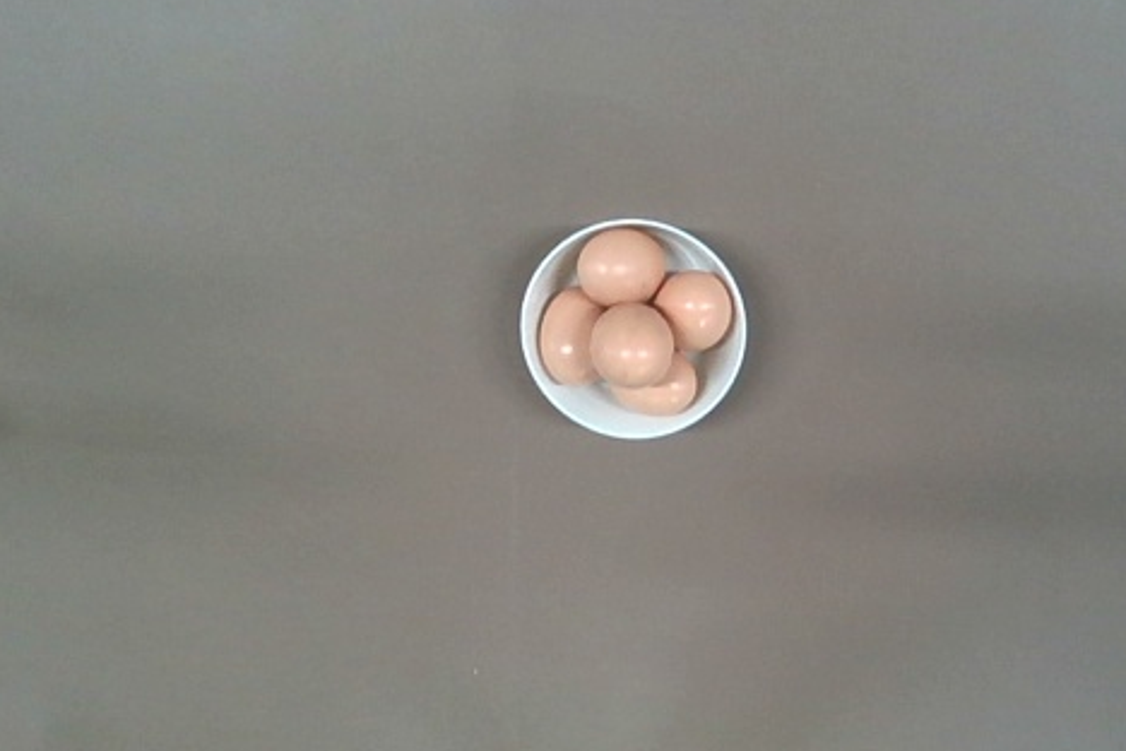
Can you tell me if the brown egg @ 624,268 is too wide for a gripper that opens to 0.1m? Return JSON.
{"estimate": false}

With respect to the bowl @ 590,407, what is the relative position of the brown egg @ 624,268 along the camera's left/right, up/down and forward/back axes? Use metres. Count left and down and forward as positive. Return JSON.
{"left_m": -0.020, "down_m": -0.069, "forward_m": -0.043}

